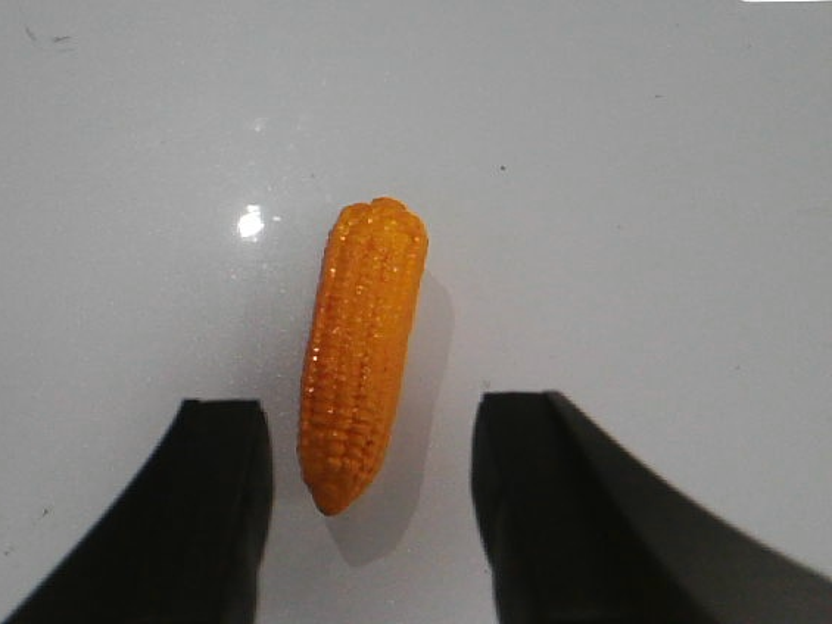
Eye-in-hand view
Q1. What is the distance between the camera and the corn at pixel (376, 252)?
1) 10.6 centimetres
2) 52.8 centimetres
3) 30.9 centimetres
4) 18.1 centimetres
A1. 3)

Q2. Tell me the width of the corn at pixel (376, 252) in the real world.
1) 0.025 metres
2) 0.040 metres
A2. 2)

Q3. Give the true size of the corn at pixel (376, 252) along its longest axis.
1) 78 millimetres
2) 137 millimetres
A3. 2)

